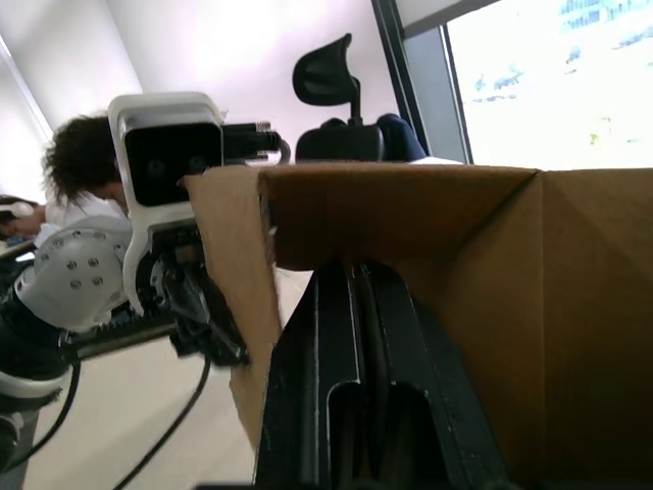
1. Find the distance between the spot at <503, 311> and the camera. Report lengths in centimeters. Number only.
9.7
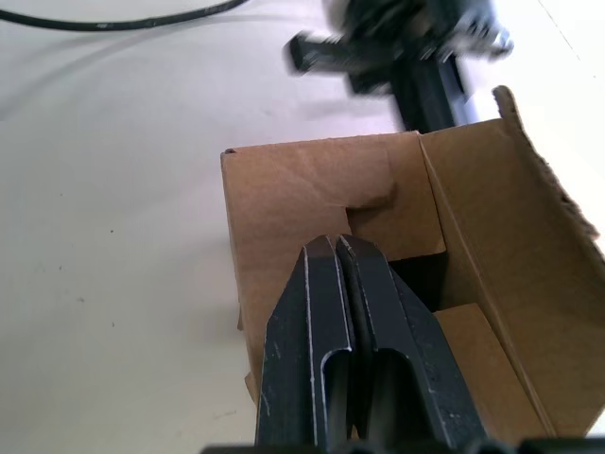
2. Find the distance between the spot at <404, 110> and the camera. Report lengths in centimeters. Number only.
15.3
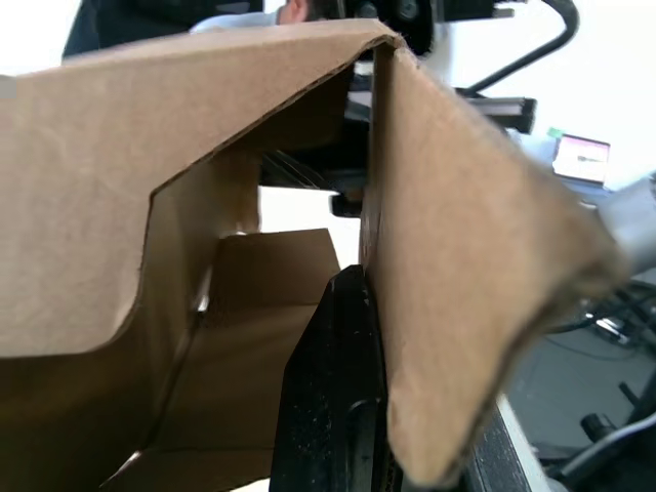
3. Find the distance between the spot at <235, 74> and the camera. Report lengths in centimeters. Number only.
5.0
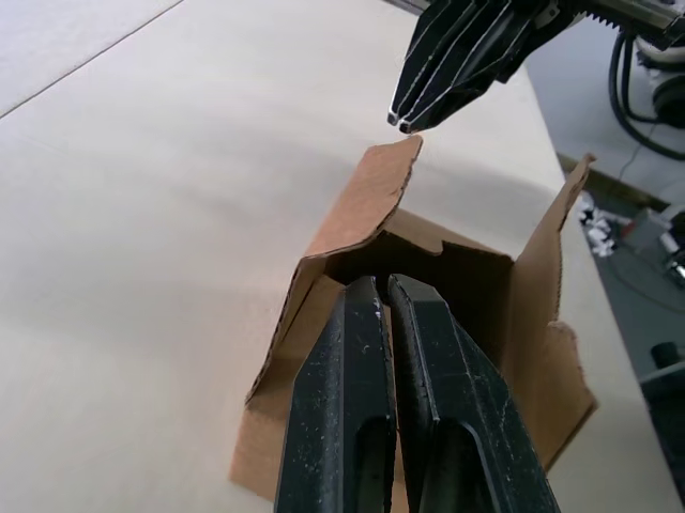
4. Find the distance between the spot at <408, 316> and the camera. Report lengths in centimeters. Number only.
7.3
